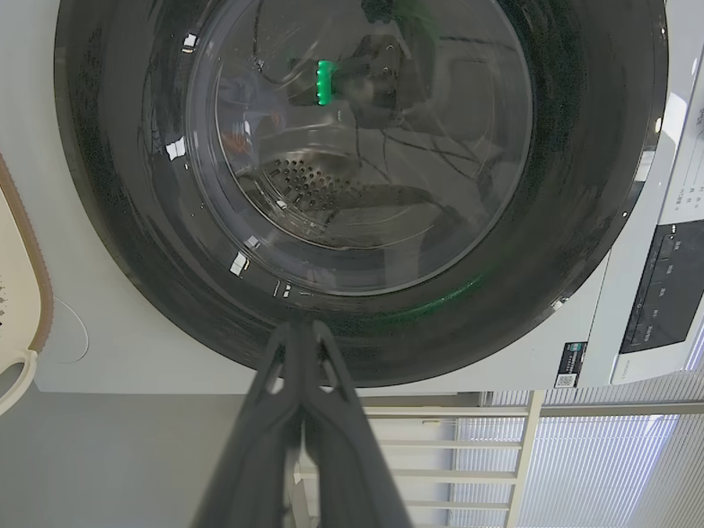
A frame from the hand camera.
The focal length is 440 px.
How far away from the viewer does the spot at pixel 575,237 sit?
363 mm

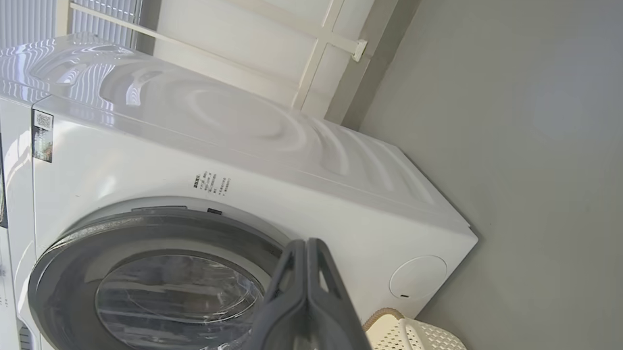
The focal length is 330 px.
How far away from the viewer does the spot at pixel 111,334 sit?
544 mm

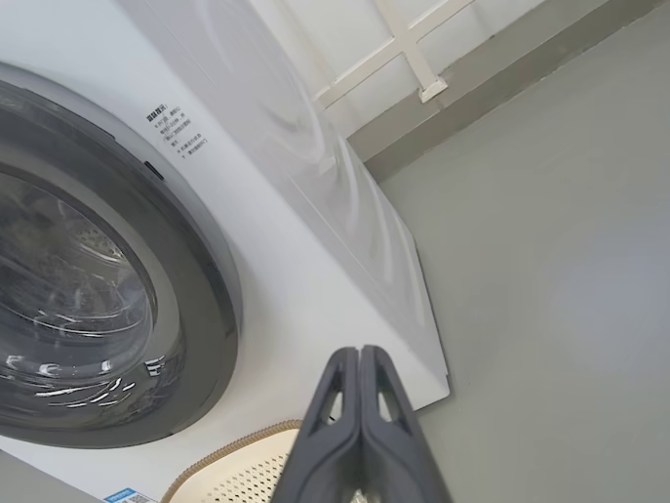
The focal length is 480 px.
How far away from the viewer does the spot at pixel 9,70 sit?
368 mm

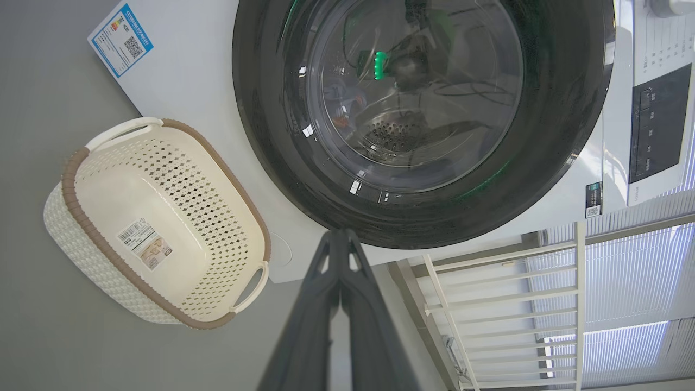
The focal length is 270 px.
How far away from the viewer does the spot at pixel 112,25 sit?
376 mm

